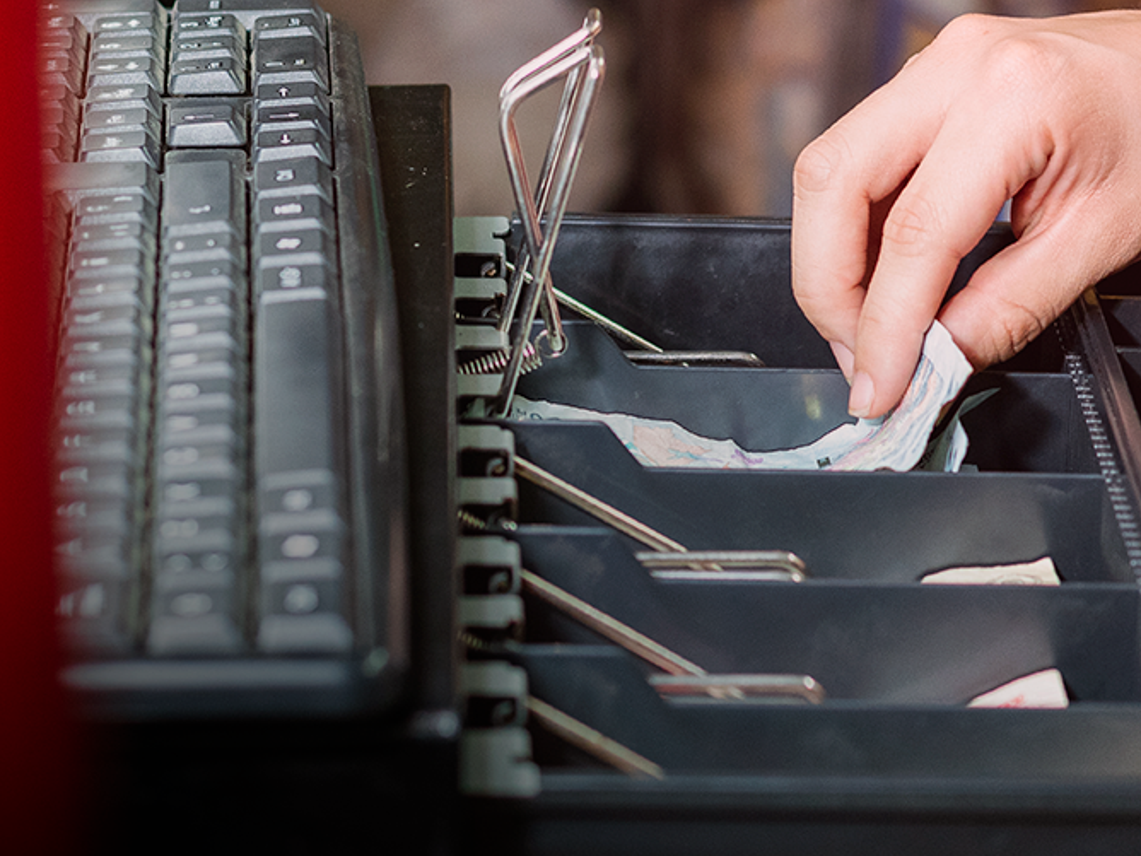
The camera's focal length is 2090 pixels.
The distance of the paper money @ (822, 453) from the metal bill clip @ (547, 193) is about 4.3 inches.
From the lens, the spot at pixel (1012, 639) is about 20.3 inches away.
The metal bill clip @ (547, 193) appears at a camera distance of 23.5 inches.
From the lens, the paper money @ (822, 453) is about 23.7 inches away.
